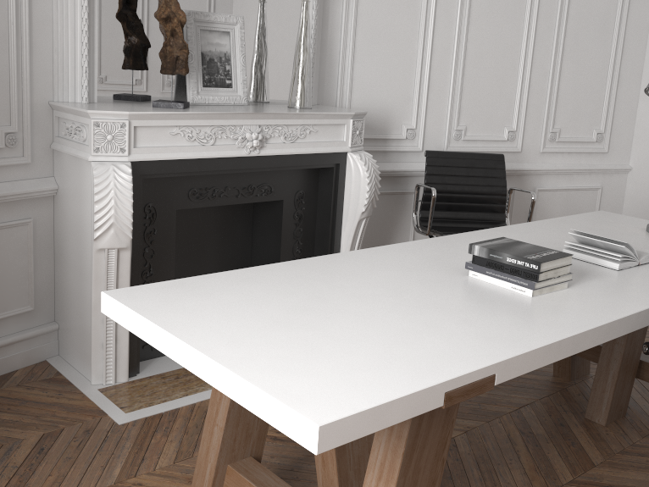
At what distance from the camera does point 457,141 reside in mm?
4597

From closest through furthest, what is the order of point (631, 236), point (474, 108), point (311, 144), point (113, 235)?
point (113, 235) → point (631, 236) → point (311, 144) → point (474, 108)

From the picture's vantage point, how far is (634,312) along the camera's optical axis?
2.14 meters

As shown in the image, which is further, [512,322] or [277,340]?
[512,322]

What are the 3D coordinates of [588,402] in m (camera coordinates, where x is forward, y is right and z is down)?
(3.15, 1.10, 0.66)

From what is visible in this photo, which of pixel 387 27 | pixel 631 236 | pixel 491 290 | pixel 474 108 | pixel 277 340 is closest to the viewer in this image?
pixel 277 340

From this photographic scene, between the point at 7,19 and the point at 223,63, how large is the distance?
3.31 feet

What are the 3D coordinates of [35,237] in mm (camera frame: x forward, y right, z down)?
(3243, -1249, -26)

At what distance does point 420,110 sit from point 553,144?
1.08 meters

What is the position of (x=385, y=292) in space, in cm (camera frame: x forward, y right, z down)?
(217, 18, 14)

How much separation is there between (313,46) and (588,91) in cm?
210

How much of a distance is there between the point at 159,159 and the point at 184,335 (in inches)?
58.5

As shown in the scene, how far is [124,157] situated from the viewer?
2987 millimetres

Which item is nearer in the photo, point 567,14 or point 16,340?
point 16,340

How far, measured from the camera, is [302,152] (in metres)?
3.57

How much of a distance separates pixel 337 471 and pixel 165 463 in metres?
0.83

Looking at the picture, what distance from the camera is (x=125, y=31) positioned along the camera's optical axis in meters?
3.27

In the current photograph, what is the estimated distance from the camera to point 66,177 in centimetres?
315

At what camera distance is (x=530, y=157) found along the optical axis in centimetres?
487

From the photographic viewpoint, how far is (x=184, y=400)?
10.1 feet

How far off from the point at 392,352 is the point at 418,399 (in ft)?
0.64

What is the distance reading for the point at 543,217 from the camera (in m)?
5.03

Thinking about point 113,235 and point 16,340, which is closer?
point 113,235
